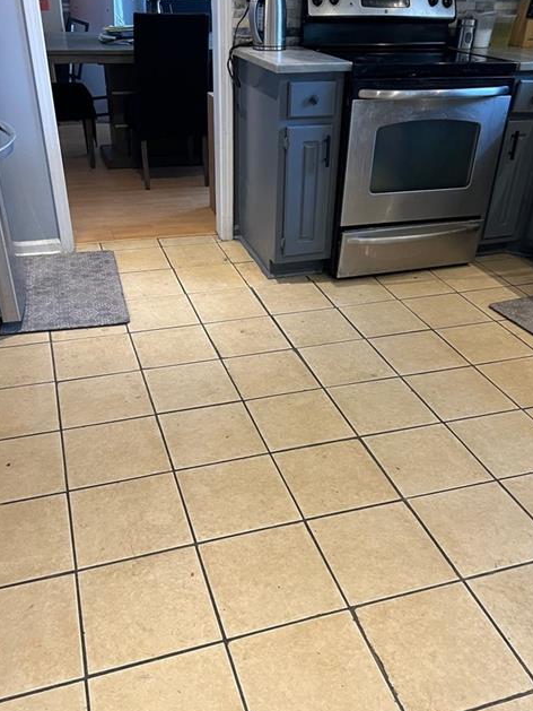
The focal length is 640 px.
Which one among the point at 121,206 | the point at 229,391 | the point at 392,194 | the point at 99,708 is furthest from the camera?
the point at 121,206

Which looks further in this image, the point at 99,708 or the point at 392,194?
the point at 392,194

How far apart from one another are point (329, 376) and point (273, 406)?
0.27 m

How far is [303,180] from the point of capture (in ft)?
8.78

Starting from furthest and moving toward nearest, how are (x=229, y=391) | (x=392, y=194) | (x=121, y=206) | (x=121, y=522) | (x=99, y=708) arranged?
(x=121, y=206)
(x=392, y=194)
(x=229, y=391)
(x=121, y=522)
(x=99, y=708)

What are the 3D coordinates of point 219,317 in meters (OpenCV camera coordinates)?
(-0.19, -0.15, 2.61)

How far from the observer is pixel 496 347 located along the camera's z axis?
2447 mm

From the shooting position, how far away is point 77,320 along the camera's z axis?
8.33 feet

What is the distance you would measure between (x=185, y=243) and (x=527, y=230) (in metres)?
1.70

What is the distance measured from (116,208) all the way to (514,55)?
223 centimetres

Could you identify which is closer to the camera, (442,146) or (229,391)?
(229,391)

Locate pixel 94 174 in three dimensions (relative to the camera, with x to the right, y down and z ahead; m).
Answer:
(-1.18, -1.23, 4.47)

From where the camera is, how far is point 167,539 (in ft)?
5.06

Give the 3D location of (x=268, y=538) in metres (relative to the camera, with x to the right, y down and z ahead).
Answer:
(0.00, 0.45, 1.55)

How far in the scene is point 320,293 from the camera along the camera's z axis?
9.27 feet

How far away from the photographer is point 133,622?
134 cm

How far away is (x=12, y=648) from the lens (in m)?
1.28

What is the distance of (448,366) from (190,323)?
998 mm

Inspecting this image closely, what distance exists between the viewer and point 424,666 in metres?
1.27

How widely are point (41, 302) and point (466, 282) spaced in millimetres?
1884

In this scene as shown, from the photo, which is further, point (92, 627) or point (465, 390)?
point (465, 390)

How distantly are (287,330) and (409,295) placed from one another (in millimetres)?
652

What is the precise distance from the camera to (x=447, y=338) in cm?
250
